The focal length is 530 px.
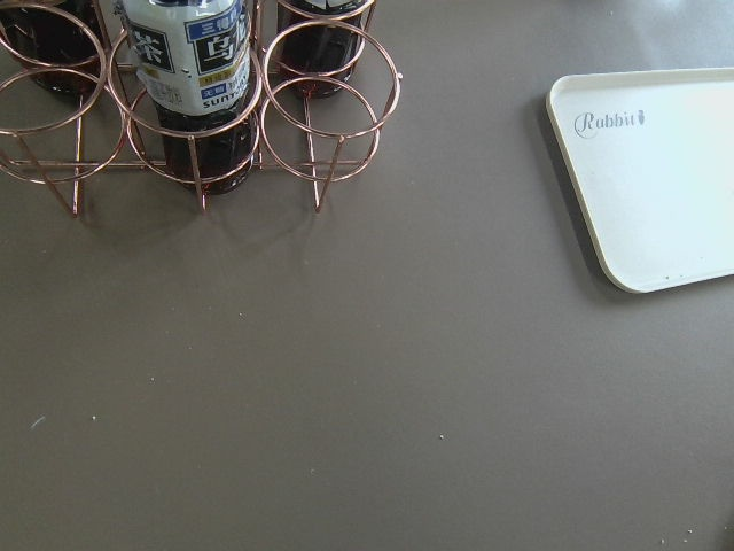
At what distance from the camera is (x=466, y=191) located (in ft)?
1.536

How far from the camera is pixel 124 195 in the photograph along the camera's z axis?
1.309 ft

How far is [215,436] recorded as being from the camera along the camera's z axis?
366 millimetres

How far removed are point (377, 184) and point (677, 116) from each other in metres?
0.340

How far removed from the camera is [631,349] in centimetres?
46.2

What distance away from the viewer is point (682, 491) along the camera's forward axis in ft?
1.428

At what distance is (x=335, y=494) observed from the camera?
14.71 inches

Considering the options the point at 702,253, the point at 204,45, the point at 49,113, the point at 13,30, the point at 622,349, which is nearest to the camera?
the point at 204,45

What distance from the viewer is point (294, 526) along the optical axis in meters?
0.362

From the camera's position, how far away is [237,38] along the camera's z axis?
10.99 inches

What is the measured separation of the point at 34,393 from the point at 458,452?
0.296 metres

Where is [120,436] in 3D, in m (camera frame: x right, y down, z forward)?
(-0.163, 0.105, 0.353)

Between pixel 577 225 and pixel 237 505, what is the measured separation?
1.199ft

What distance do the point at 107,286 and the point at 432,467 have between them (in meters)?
0.269

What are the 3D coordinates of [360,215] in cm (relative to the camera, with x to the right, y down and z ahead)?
(-0.6, -5.2, 43.9)

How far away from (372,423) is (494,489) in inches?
4.17

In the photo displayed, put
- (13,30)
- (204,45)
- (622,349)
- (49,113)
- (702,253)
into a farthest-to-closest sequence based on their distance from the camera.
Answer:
1. (702,253)
2. (622,349)
3. (49,113)
4. (13,30)
5. (204,45)

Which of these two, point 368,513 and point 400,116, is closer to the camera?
point 368,513

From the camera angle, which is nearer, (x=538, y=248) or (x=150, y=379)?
(x=150, y=379)

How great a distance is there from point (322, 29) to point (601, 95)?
310mm

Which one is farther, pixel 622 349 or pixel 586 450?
pixel 622 349

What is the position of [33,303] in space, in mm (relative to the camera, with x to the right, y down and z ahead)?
(-228, 17, 364)

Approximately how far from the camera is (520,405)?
424 mm
